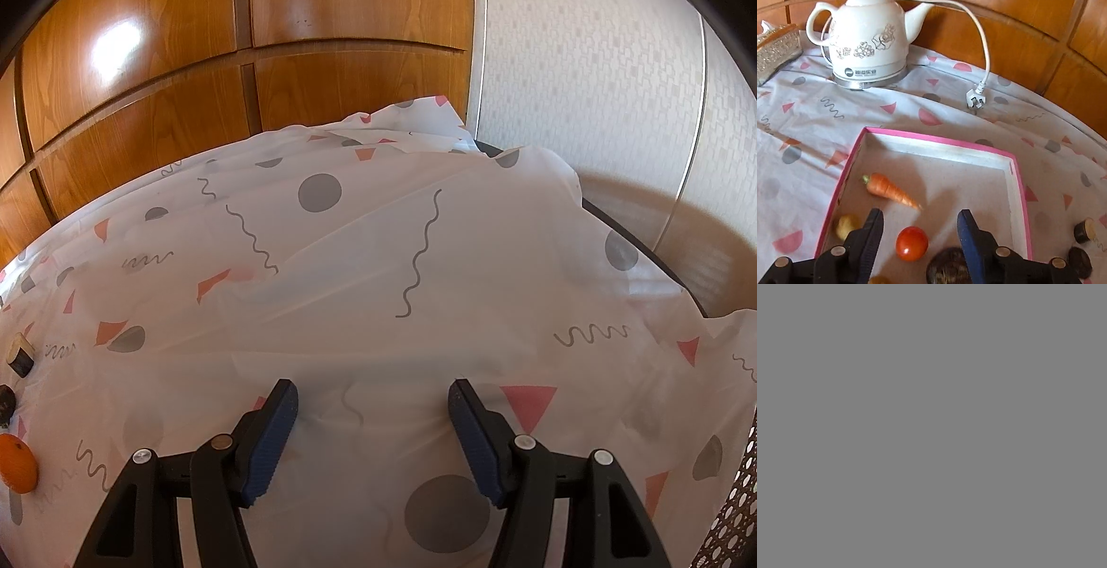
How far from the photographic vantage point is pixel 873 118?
26.6 centimetres

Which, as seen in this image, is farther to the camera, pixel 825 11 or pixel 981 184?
pixel 825 11

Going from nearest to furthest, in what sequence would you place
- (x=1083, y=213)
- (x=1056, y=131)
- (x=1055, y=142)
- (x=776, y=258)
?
1. (x=776, y=258)
2. (x=1083, y=213)
3. (x=1055, y=142)
4. (x=1056, y=131)

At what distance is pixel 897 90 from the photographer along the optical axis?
0.32m

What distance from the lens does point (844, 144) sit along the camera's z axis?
229mm

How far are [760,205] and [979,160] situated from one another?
0.889 ft

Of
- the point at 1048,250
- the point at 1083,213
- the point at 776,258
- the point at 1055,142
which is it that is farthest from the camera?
the point at 1055,142

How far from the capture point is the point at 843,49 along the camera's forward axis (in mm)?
266

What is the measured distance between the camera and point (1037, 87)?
376mm

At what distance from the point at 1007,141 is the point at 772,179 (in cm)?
32.4

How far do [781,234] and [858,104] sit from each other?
8.39 inches

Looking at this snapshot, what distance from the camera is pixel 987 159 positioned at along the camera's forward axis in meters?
0.23

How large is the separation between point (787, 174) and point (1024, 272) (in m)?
0.25

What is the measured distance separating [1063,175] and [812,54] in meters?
0.60

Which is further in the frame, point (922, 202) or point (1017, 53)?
point (1017, 53)

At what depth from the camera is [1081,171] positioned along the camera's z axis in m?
0.28

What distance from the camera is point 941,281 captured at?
125 millimetres

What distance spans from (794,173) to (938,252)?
0.606 ft

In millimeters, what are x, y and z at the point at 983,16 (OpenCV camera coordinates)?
(104, -252, 321)

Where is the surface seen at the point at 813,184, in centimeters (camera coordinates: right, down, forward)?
(-13.1, 4.5, 18.5)

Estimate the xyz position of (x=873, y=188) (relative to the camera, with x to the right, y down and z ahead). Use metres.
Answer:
(-0.055, 0.044, 0.179)

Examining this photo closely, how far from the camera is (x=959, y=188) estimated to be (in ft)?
0.70

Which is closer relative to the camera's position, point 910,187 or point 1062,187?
point 910,187
